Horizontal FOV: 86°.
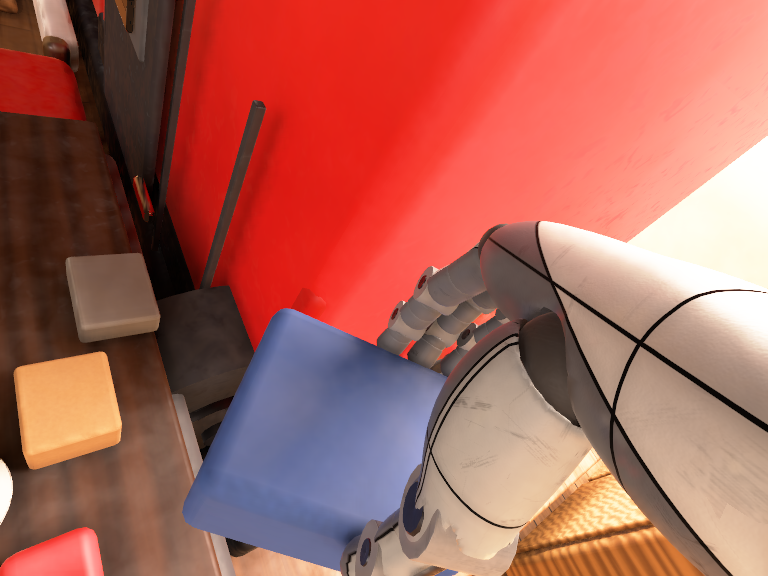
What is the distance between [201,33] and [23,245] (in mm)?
492

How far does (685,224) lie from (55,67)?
3.661m

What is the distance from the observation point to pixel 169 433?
0.623 metres

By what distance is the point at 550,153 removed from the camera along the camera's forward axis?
1.650ft

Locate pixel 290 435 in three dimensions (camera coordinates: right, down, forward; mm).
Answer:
(-36, 56, 158)

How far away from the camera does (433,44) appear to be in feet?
1.191

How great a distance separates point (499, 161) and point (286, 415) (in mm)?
395

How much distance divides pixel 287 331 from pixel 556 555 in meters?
1.819

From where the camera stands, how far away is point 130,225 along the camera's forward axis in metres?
0.856

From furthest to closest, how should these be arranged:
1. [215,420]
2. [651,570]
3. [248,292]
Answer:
1. [651,570]
2. [215,420]
3. [248,292]

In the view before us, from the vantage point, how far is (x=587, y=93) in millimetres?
432

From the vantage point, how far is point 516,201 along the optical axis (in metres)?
0.573

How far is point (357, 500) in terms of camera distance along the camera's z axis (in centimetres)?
15.4

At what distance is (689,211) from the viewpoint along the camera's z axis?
9.781 ft

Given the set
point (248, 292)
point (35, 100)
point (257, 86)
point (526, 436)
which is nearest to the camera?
point (526, 436)

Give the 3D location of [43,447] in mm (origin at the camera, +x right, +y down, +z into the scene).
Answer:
(-405, 190, 490)

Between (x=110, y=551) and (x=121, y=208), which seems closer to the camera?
(x=110, y=551)

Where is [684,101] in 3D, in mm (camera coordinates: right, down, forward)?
(407, -252, 557)

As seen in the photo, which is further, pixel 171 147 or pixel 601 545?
pixel 601 545

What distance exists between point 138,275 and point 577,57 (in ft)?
2.290

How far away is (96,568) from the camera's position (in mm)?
476

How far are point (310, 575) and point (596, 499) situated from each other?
1.360 metres

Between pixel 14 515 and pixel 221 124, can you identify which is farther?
pixel 221 124
